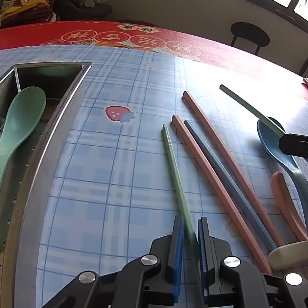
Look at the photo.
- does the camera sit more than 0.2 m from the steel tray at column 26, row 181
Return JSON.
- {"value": false}
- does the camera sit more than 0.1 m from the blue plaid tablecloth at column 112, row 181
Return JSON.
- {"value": true}
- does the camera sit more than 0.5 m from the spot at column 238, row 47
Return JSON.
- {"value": true}
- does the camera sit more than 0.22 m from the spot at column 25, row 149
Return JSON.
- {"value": false}
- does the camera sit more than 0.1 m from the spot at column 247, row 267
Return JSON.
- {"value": false}
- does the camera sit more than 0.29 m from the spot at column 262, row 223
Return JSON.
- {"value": false}
